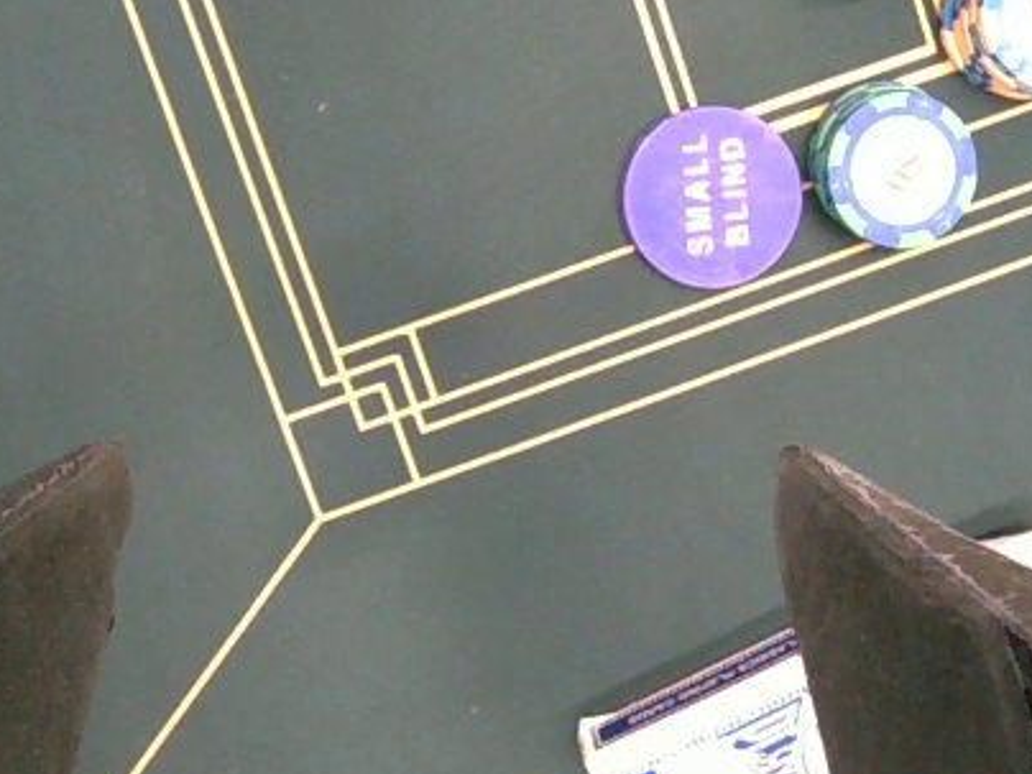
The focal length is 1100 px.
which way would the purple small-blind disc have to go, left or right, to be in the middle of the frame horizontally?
Left
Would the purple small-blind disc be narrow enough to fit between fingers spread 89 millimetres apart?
Yes
